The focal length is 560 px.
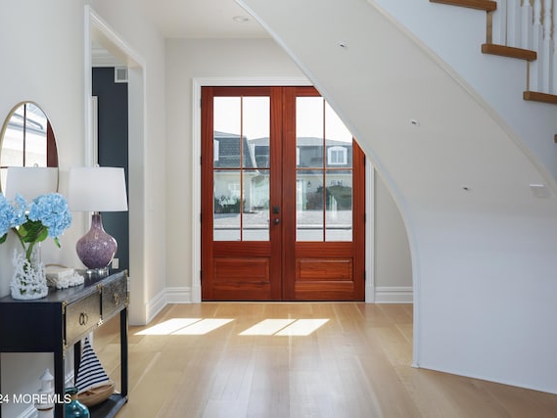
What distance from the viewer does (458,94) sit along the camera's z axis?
8.68 feet

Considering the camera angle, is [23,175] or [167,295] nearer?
[23,175]

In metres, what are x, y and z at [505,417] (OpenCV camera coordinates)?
(1.13, 1.04, 2.79)

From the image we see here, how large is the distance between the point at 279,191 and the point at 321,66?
8.89ft

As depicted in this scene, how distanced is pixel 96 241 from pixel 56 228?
593 mm

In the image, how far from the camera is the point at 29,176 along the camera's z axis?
107 inches

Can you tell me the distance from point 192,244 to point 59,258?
8.88 ft

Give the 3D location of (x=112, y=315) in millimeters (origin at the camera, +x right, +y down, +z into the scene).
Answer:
(-840, 538, 2853)

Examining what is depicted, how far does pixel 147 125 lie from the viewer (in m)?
4.99

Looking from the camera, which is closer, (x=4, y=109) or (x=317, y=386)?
(x=4, y=109)

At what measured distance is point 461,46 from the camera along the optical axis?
2.53m

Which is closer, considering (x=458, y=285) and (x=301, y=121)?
(x=458, y=285)

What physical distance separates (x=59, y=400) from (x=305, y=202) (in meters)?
3.91

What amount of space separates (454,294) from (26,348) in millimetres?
2419

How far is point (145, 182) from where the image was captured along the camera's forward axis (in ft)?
16.2

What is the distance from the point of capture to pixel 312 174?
5.85 m

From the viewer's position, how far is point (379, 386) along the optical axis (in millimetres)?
3277

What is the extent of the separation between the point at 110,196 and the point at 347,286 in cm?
346

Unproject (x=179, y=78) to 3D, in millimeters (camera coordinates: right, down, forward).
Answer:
(-1015, -1337, 5793)

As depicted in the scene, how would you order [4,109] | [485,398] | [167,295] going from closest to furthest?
[4,109] → [485,398] → [167,295]

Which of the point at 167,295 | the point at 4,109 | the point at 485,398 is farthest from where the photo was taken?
the point at 167,295

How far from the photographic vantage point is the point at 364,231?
582 cm

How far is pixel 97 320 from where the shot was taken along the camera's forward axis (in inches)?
103
